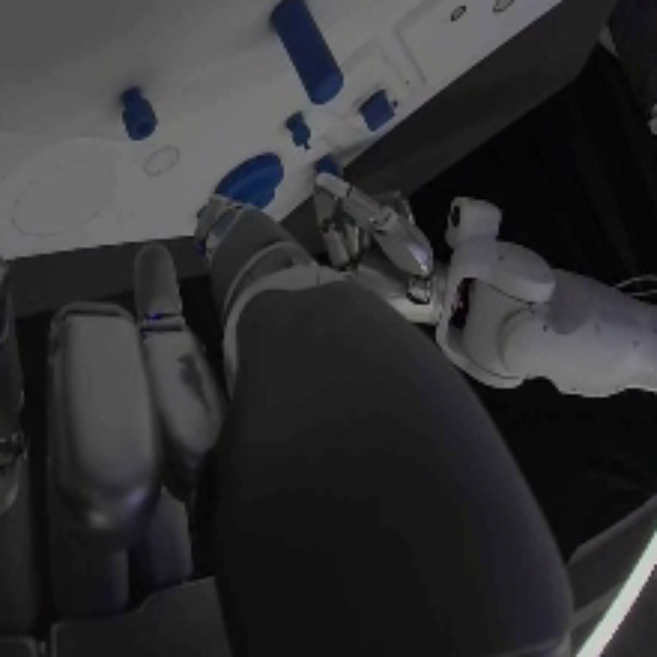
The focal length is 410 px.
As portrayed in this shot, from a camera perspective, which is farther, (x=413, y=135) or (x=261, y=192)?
(x=413, y=135)

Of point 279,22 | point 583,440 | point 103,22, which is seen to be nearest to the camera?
point 103,22

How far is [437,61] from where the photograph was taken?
0.297m

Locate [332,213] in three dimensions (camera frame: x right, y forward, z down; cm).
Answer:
(0.6, 38.7, -8.9)

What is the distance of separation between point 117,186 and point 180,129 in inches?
1.96

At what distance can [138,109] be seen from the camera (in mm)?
139

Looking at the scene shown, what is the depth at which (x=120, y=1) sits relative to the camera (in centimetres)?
10.1

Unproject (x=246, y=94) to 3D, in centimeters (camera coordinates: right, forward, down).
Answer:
(-4.5, 21.6, -11.0)

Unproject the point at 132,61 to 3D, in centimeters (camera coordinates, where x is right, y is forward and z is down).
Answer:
(-7.1, 12.7, -8.3)

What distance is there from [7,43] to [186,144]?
143mm

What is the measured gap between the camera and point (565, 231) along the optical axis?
111.5 cm

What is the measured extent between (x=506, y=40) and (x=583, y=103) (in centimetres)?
108.2

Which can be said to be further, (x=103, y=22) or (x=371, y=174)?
(x=371, y=174)

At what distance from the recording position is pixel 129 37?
11.7 centimetres

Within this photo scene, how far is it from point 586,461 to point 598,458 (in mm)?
48

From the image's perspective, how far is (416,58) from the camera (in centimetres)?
27.3

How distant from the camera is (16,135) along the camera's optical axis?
0.424 ft

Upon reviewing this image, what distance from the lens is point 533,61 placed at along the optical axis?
0.440m

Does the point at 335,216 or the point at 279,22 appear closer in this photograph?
the point at 279,22

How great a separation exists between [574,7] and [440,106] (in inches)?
7.12

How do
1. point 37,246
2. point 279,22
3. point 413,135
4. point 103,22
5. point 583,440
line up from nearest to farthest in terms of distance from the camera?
point 103,22 < point 279,22 < point 37,246 < point 413,135 < point 583,440

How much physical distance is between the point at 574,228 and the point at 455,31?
3.553 ft

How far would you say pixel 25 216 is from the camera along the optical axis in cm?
17.7
